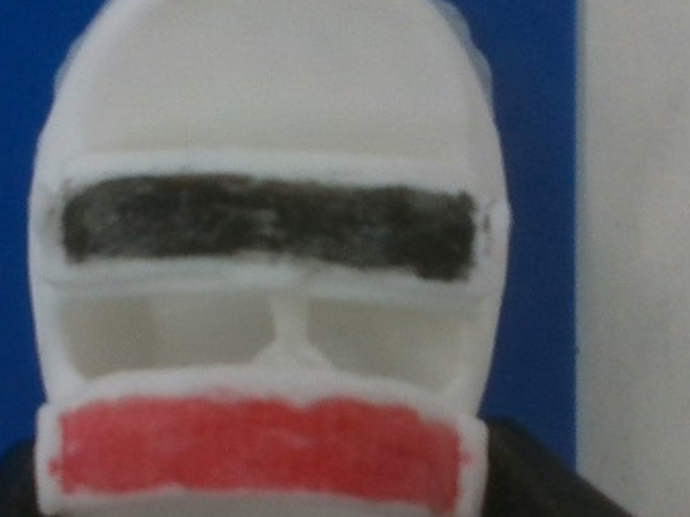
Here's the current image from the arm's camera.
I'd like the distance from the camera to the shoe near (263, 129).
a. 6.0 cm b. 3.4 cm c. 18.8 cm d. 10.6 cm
d
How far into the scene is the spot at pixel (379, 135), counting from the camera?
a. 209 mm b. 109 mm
b
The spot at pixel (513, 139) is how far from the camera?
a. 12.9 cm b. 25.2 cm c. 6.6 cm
a
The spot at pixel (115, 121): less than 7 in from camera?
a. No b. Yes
b
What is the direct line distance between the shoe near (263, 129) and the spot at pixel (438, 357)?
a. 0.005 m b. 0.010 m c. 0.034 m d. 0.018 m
c
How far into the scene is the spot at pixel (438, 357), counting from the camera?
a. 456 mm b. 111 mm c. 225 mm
b
